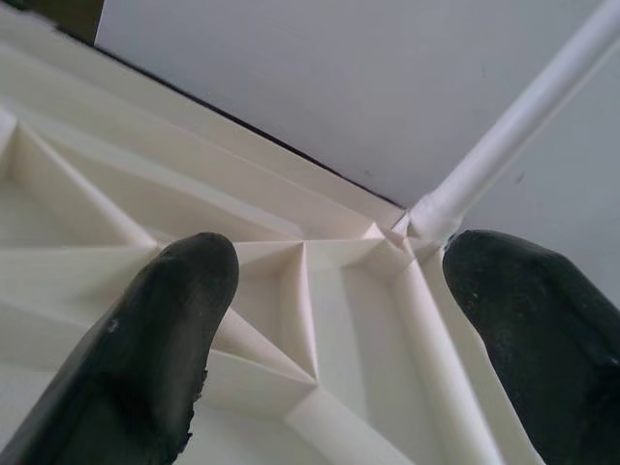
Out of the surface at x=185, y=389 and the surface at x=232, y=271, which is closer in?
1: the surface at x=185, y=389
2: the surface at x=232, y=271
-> 1
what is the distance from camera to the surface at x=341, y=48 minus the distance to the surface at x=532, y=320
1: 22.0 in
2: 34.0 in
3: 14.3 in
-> 3
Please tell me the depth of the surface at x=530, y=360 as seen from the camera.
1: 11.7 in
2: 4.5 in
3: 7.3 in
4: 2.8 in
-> 4
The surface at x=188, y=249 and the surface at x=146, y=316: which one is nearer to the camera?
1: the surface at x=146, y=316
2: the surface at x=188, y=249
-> 1
